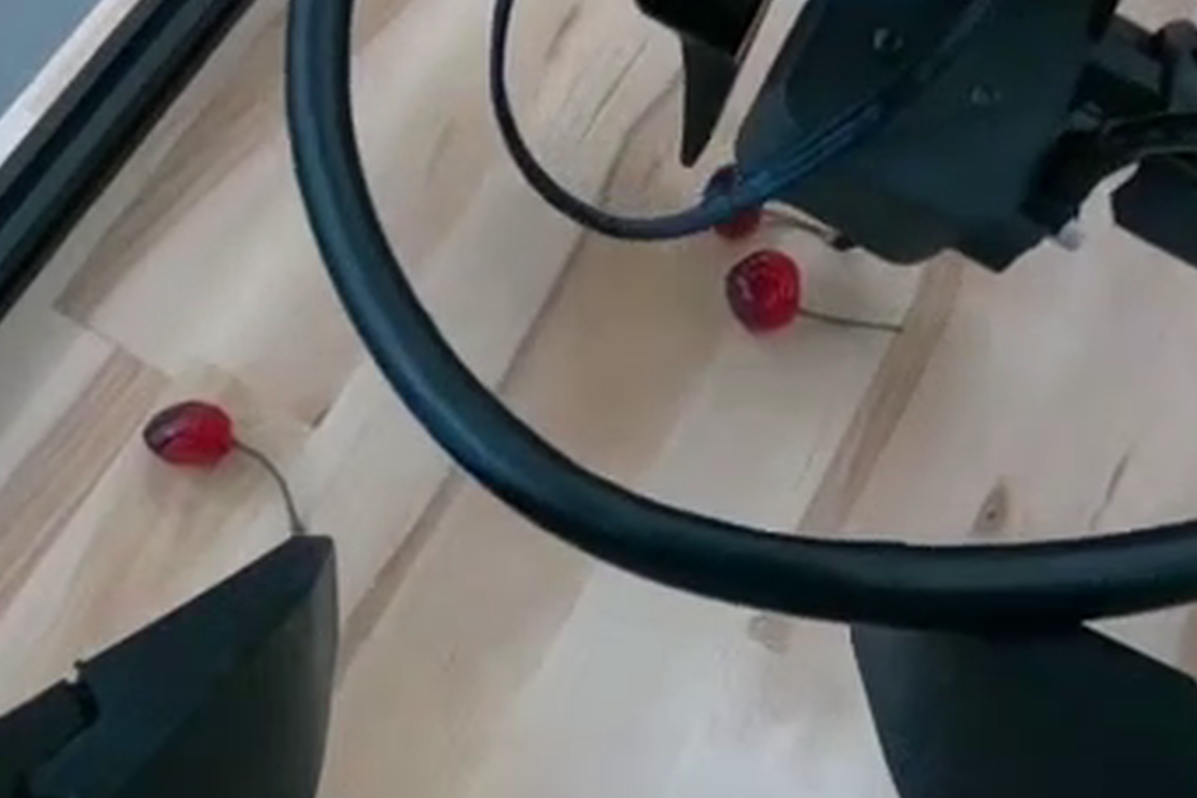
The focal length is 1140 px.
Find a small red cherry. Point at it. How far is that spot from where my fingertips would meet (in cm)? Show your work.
Where the fingertips would meet: at (600, 588), depth ≈ 11.0 cm
Small red cherry: at (187, 432), depth ≈ 30.8 cm
Ahead = object depth - fingertip depth = 30.8 - 11.0 = 19.8 cm
Right of the fingertips ≈ -9.4 cm
Down from the fingertips ≈ -0.8 cm
Straight-line distance = √(ahead² + right² + down²) = √(19.8² + (-9.4)² + (-0.8)²) = 21.9 cm
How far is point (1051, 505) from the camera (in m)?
0.328
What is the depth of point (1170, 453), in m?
0.334
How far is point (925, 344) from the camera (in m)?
0.342
